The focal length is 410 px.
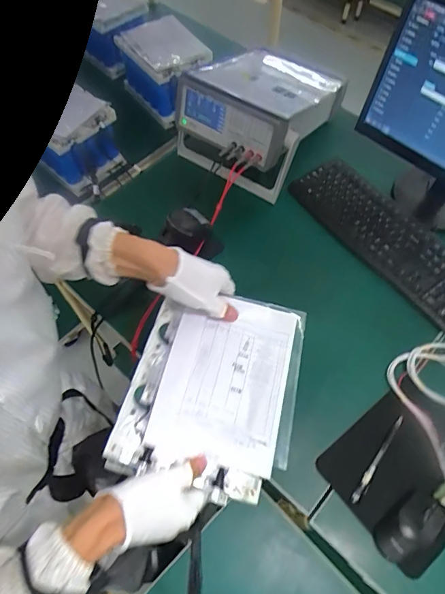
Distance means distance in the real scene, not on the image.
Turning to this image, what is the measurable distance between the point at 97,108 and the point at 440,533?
1.09 m

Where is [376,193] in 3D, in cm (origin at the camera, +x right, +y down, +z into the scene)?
(34.0, -22.9, 91.1)

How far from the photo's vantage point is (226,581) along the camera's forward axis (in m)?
0.64

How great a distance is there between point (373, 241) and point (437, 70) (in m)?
0.33

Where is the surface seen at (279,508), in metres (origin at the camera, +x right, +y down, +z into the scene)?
(0.094, 0.350, 0.685)

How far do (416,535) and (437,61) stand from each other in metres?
0.80

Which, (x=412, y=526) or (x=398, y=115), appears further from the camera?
(x=398, y=115)

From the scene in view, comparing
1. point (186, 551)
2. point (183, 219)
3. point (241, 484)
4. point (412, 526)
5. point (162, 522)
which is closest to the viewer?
point (162, 522)

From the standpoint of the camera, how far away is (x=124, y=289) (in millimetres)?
790

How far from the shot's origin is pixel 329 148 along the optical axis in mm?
1031

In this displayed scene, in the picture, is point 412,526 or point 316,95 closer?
point 412,526

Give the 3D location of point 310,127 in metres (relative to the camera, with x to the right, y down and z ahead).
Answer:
(0.236, -0.455, 1.107)

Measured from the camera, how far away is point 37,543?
369 millimetres

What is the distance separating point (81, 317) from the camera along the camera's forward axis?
1.07m

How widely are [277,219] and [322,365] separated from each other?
1.117 feet

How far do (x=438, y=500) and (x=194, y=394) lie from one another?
40.5 cm

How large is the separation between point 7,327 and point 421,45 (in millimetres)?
835

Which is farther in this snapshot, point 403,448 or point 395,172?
point 395,172

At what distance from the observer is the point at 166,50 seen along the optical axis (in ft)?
3.71

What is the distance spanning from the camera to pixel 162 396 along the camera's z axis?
1.601 feet

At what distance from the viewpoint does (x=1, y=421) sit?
35.1 cm

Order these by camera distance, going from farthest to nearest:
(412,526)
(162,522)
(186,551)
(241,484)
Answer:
(186,551) → (412,526) → (241,484) → (162,522)

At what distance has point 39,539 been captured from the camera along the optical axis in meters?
0.37
